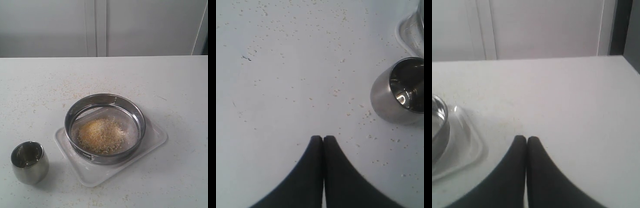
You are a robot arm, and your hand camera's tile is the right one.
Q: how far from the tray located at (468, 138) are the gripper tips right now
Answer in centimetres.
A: 30.3 centimeters
